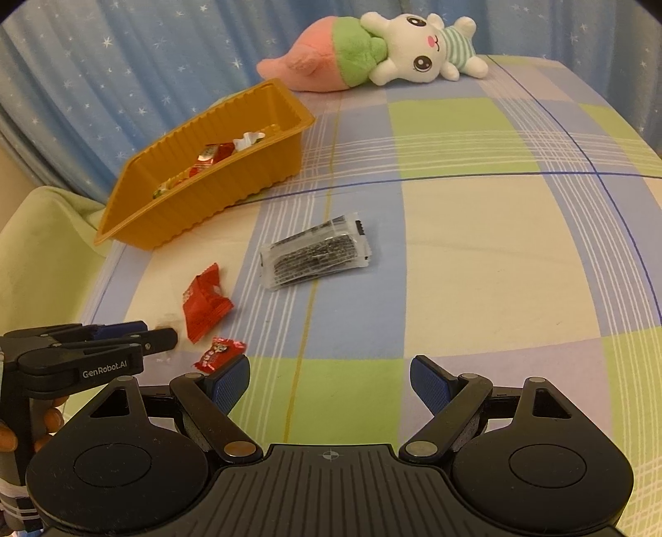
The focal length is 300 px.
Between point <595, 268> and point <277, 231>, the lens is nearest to point <595, 268>.
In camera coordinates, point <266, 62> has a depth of 0.465 m.
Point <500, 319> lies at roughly 0.187 m from the camera.
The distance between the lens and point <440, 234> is 0.238 m.
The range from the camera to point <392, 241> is 0.247 m.
